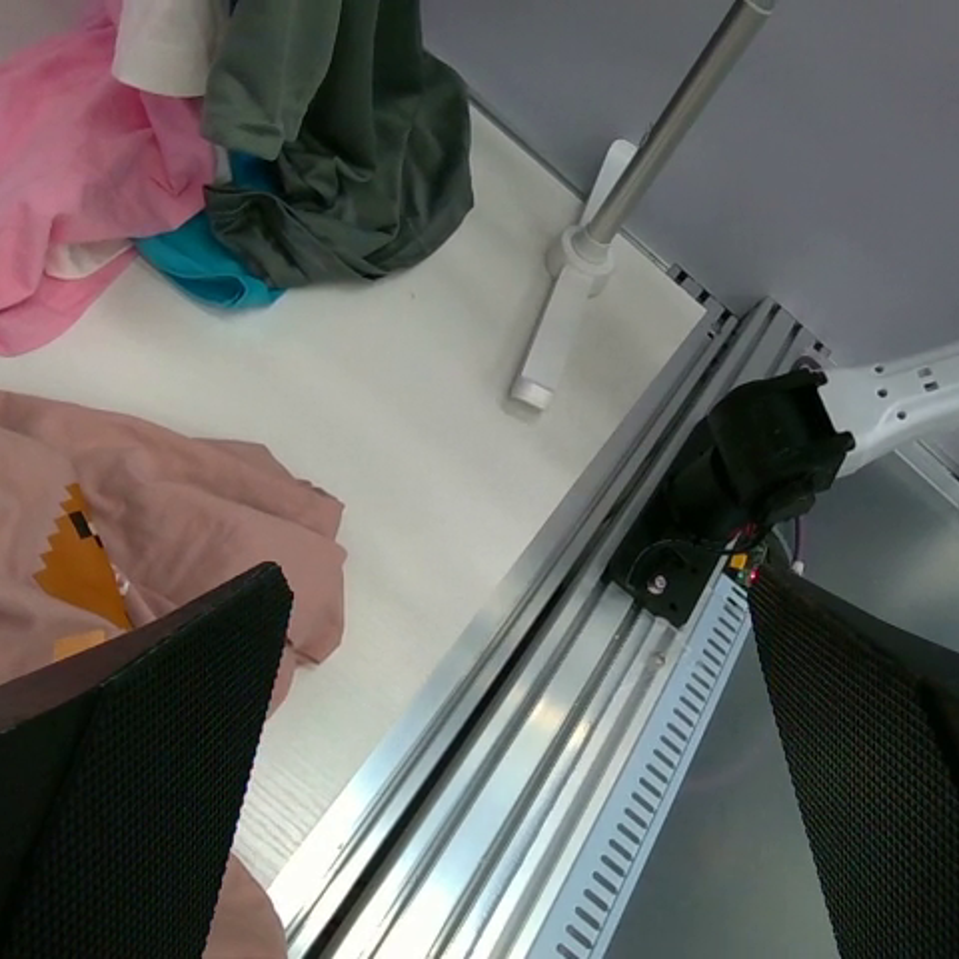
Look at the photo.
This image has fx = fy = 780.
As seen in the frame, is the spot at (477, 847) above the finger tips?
No
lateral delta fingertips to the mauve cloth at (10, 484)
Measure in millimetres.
Left: 243 mm
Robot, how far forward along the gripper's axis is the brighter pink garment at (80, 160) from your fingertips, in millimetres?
346 mm
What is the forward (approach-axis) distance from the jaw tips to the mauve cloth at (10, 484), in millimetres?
152 mm
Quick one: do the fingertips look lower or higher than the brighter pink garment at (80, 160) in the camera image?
Lower
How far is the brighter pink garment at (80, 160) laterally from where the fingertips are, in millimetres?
Left: 259 mm
